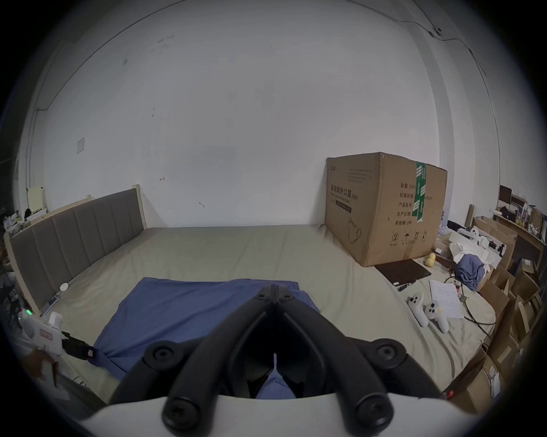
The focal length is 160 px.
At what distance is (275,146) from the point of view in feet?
3.427

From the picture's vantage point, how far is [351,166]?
0.741m

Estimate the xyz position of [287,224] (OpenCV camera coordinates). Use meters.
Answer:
(0.110, 0.041, 1.216)

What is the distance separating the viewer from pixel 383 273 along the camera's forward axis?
0.569 meters

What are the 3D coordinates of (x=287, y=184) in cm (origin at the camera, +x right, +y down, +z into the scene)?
(10.4, -24.6, 112.8)

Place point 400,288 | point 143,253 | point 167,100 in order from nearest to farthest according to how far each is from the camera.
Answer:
1. point 400,288
2. point 143,253
3. point 167,100

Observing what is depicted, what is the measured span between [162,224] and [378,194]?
1497mm

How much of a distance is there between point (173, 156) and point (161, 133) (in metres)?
0.238

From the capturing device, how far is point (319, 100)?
0.934 m

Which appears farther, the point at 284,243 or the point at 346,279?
the point at 284,243

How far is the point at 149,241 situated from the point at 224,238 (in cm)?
55.5

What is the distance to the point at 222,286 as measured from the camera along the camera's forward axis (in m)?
0.526

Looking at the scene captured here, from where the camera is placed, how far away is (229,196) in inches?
44.72

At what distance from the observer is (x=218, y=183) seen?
1.105 meters

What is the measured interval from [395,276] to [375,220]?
0.269m

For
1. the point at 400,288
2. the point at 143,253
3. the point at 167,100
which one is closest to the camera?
the point at 400,288

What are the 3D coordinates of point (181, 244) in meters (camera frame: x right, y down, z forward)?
(-0.541, 0.154, 0.858)

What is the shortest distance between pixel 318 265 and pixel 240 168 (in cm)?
81.0

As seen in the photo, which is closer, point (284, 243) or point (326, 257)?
point (326, 257)

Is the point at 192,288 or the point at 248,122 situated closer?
the point at 192,288

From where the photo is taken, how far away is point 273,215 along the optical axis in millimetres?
1192

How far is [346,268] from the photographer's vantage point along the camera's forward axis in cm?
63.7

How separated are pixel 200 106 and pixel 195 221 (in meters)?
0.886
